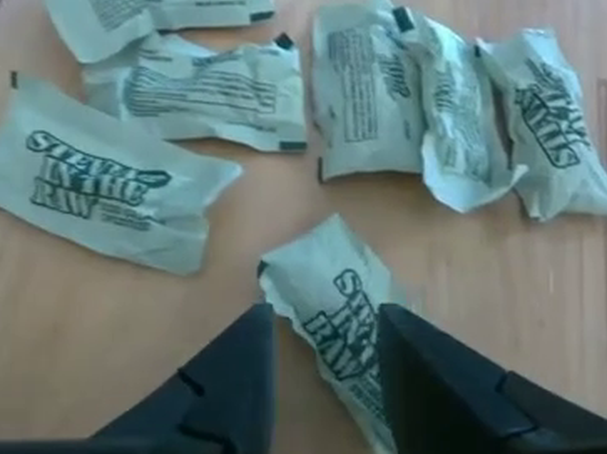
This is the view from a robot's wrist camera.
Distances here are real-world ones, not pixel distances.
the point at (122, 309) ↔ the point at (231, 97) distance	0.054 m
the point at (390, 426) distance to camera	0.098 m
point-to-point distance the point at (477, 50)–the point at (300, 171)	0.060 m
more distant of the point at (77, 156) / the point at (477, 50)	The point at (477, 50)
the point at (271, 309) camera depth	0.102 m
